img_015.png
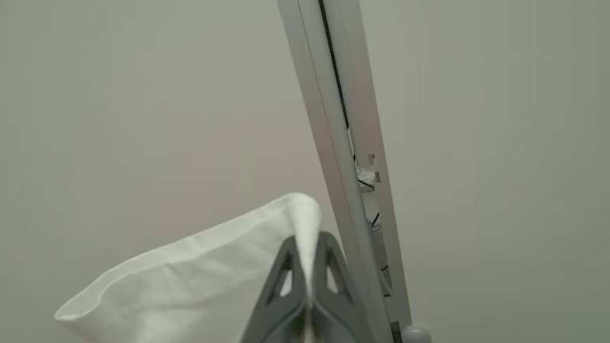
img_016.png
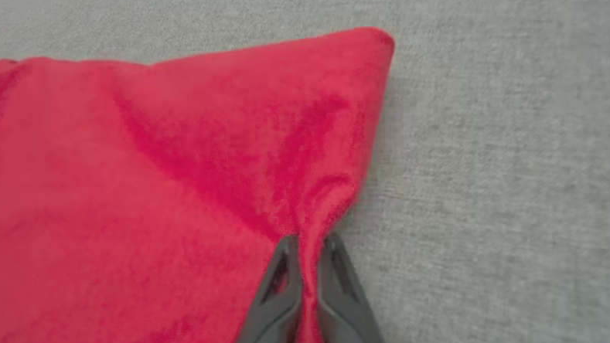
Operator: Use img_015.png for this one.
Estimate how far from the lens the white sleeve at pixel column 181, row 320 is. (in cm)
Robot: 13.2cm
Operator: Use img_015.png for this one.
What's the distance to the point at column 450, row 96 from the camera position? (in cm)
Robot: 32.0cm
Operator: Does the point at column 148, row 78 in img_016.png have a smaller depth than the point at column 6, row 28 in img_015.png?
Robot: yes
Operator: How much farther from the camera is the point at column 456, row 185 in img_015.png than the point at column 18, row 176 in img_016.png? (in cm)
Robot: 22.5cm
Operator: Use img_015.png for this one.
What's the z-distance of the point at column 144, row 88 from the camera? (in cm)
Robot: 36.9cm
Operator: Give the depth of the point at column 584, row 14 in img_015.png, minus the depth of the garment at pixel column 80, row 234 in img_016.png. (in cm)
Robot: 16.4cm
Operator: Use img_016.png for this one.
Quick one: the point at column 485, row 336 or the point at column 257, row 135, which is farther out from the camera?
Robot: the point at column 257, row 135
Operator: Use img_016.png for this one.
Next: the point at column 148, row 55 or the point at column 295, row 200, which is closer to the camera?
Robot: the point at column 295, row 200
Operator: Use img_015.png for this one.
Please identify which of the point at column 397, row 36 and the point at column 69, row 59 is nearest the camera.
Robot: the point at column 397, row 36
